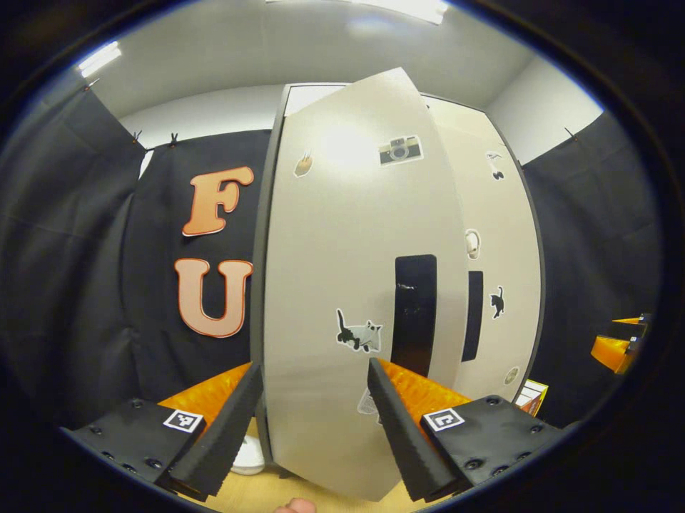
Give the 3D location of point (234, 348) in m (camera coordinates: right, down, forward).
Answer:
(-0.383, 0.381, 0.698)

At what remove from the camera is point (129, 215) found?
2.005ft

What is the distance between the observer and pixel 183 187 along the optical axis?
75.2 centimetres

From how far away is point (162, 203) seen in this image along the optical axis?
28.35 inches

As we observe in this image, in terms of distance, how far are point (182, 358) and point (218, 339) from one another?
237 mm

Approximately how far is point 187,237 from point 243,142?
1.753 ft

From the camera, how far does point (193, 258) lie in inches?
27.93

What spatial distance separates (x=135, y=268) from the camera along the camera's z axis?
2.004ft

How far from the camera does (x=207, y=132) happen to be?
81.5cm

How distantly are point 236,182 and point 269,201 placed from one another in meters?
0.61

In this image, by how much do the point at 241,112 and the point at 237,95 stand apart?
212 mm

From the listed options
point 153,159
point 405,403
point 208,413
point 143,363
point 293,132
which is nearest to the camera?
point 208,413

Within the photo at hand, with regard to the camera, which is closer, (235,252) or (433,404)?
(433,404)

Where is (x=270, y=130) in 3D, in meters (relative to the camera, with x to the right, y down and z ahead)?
(-0.309, -0.661, 0.853)

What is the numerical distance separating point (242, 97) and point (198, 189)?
672 millimetres

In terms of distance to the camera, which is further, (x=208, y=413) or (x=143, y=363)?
(x=143, y=363)

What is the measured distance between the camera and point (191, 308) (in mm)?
682

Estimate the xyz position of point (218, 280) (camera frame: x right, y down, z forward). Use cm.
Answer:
(-43.3, 9.6, 71.4)

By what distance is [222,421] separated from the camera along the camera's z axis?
0.06 metres

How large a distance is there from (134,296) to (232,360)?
0.48 meters

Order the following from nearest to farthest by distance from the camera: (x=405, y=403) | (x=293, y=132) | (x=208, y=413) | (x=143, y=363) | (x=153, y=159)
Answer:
(x=208, y=413)
(x=405, y=403)
(x=293, y=132)
(x=143, y=363)
(x=153, y=159)

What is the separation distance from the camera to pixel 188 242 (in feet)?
2.35

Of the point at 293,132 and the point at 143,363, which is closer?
the point at 293,132
